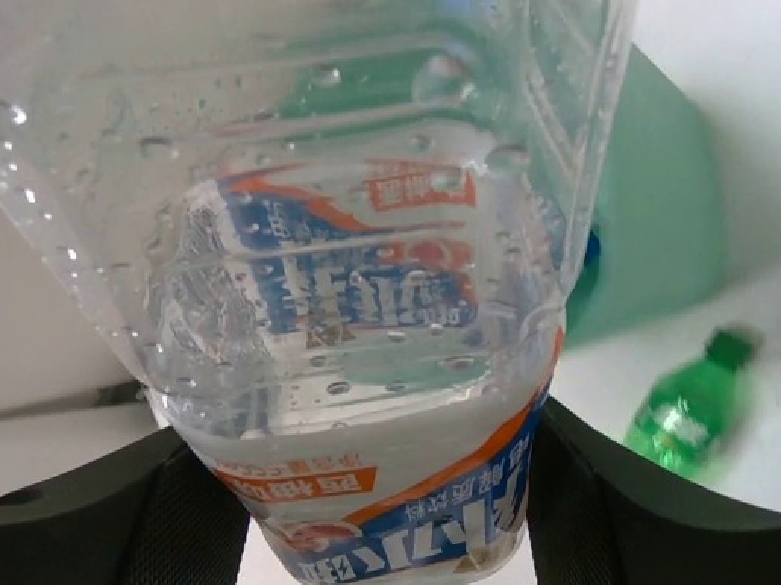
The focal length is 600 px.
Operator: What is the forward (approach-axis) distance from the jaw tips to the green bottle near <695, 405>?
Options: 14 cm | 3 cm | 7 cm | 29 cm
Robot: 14 cm
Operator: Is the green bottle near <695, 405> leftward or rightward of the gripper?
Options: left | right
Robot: right
